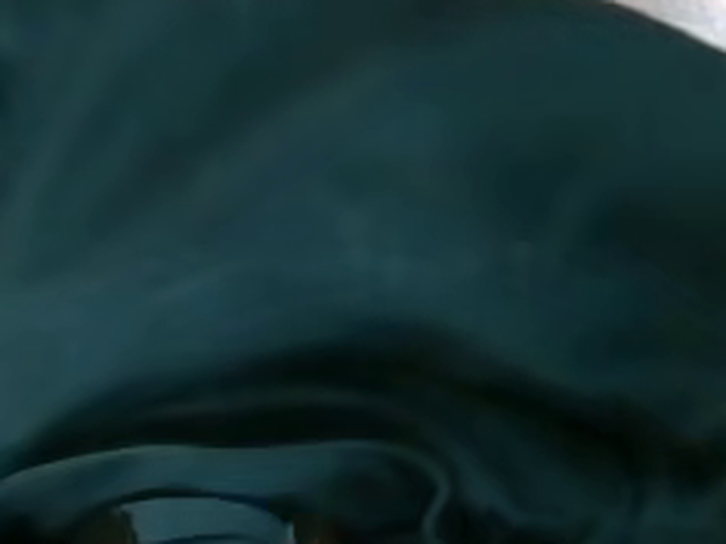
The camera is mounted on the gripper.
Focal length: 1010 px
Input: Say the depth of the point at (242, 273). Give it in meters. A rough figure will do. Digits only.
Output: 0.24
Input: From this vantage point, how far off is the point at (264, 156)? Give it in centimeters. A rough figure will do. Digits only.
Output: 23
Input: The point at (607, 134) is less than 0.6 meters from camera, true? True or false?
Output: true
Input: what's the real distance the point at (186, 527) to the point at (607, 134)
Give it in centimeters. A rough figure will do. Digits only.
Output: 14
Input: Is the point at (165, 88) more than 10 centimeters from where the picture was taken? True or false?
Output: true
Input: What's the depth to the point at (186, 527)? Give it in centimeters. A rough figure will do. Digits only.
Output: 25
